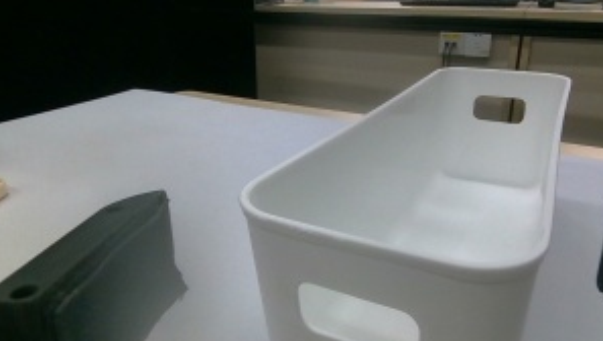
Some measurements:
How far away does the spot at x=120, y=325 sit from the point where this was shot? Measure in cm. 7.2
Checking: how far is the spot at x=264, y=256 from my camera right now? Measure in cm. 14.7
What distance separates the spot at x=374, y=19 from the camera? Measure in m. 1.249
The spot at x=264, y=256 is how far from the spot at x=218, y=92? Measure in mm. 1573
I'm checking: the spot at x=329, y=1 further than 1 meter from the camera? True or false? true
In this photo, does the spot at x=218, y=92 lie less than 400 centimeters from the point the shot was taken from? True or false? true
